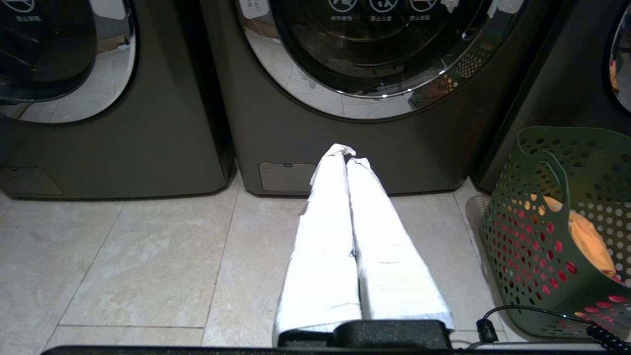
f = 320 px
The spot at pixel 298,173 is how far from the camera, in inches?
Around 34 inches
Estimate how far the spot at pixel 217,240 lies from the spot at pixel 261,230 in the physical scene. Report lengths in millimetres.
Around 118 millimetres
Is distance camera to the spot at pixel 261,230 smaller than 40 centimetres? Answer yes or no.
No
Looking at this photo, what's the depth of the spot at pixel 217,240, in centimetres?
Around 86 centimetres
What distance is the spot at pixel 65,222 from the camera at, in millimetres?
Around 912 millimetres
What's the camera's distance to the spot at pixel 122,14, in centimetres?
Around 59 centimetres
